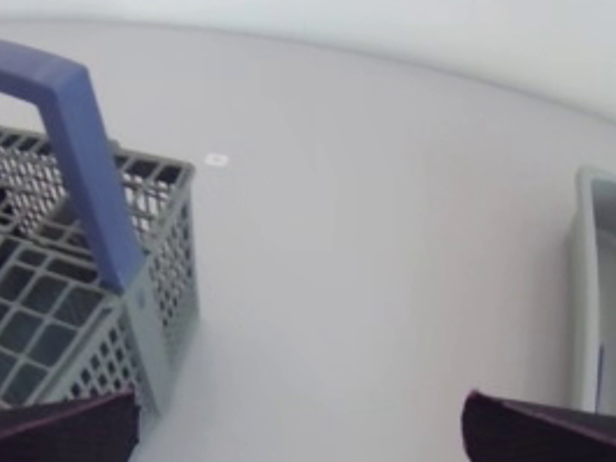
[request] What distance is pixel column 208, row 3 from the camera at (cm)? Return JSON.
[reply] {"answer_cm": 64.6}
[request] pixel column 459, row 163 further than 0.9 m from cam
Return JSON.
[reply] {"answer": false}
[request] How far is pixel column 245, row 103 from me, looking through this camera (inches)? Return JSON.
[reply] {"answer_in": 20.7}
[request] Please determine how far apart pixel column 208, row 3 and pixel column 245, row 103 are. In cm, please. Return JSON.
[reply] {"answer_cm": 22.1}
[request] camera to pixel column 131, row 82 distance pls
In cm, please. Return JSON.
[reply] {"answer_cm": 54.8}
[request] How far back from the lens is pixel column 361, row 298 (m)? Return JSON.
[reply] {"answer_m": 0.355}
